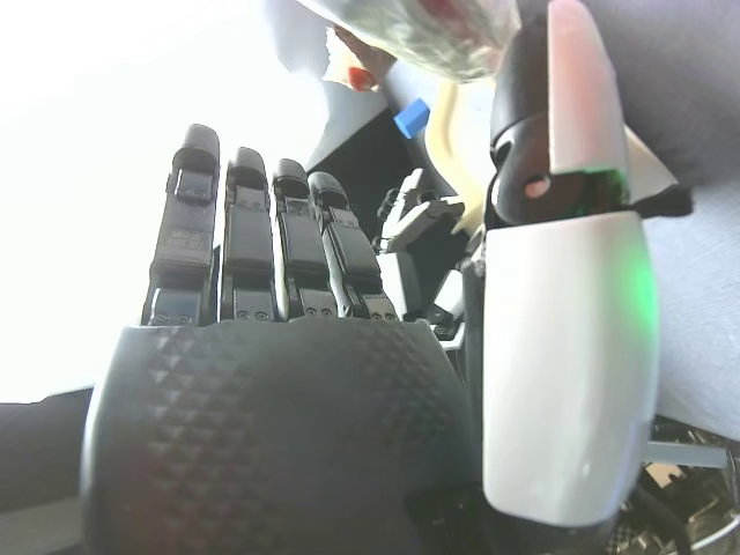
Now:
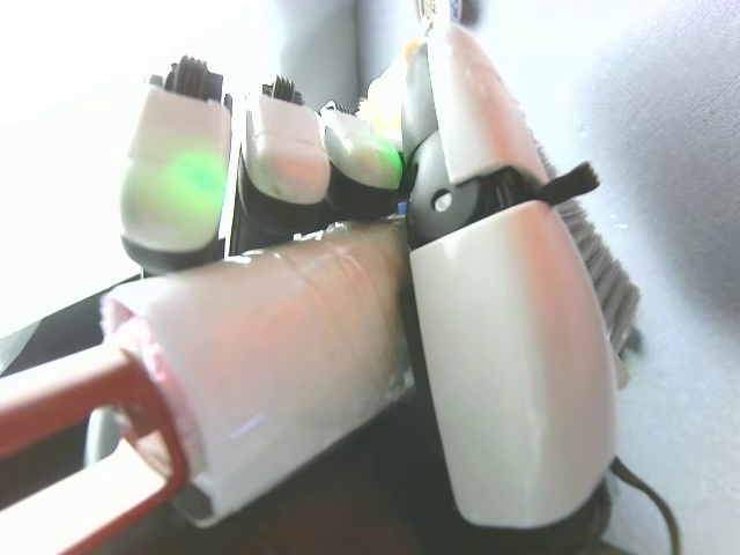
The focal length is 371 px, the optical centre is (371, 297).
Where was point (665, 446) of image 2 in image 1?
[699, 301]
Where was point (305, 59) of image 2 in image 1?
[284, 16]
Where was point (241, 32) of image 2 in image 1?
[218, 18]
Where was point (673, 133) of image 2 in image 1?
out of view
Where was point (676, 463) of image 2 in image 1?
[716, 316]
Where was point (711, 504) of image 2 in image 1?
out of view
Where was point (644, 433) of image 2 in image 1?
[677, 291]
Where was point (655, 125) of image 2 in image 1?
out of view
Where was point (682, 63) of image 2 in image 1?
out of view
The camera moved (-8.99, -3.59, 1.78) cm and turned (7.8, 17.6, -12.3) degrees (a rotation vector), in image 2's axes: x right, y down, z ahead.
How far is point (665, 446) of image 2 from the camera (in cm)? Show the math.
Match in image 1: (699, 301)
Lens distortion: too large to triangulate
Depth ≈ 25.9 cm
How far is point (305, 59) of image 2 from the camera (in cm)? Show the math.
Match in image 1: (284, 16)
Lens distortion: too large to triangulate
Depth ≈ 40.1 cm
